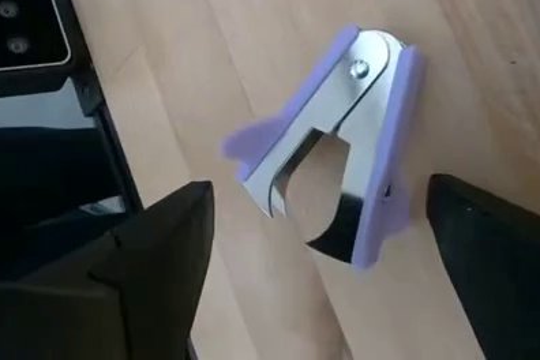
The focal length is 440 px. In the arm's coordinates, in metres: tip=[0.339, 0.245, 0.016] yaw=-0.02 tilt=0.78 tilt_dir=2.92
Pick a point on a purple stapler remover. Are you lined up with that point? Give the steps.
Purple stapler remover: pixel (383, 135)
Spot straight below the gripper: (355, 179)
Error right in the image ~ 0.015 m
Error up in the image ~ 0.017 m
Image right, in the arm's axes = (cos(yaw), sin(yaw)) = (cos(-0.02), sin(-0.02)) = (1.000, -0.020)
Image up, in the arm's axes = (-sin(yaw), cos(yaw)) = (0.020, 1.000)
Move = error right * image right + error up * image up = 0.015 * (1.000, -0.020) + 0.017 * (0.020, 1.000) = (0.015, 0.017) m
Goal = tip + move = (0.339, 0.245) + (0.015, 0.017) = (0.354, 0.262) m
Length of the move = sqrt(0.015**2 + 0.017**2) = 0.023 m
Lined up (within 0.02 m)? 0.023 >= 0.02, so no
